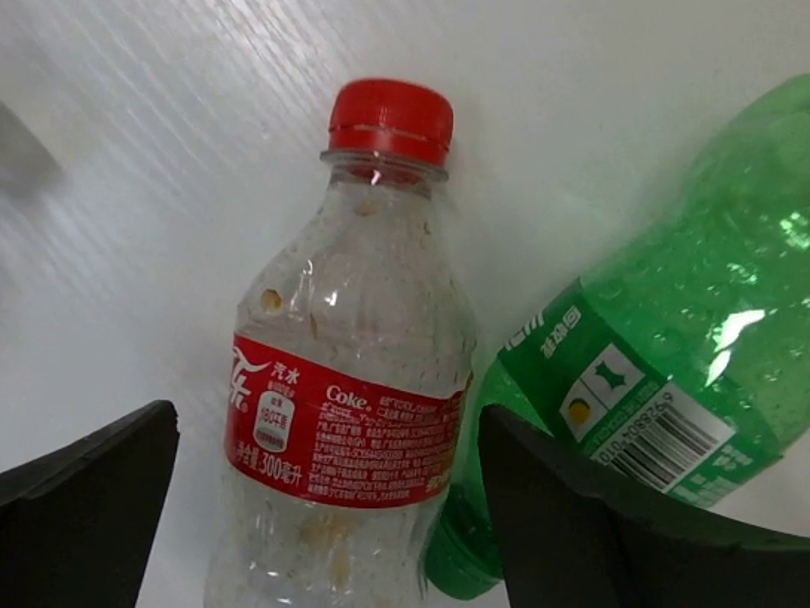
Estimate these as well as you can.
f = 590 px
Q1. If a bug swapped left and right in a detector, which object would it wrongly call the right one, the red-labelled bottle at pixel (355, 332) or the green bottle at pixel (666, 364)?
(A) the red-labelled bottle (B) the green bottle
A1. A

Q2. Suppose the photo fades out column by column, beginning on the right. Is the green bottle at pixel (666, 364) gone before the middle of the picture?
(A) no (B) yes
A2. B

